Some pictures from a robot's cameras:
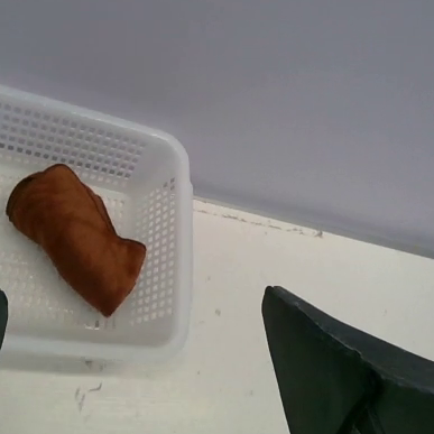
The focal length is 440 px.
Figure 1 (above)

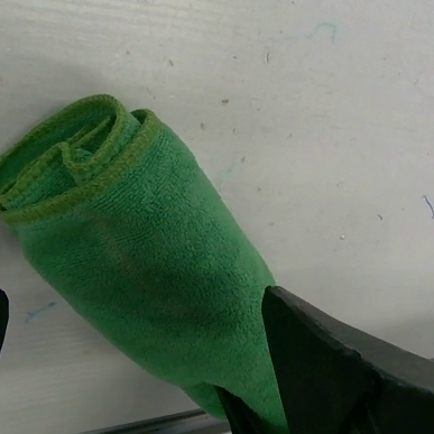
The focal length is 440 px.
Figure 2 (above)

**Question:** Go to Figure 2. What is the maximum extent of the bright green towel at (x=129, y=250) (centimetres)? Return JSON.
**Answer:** {"result_cm": 14.0}

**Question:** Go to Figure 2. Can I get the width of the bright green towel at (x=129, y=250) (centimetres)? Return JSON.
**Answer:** {"result_cm": 7.1}

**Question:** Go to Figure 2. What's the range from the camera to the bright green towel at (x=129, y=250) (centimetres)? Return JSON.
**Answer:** {"result_cm": 15.8}

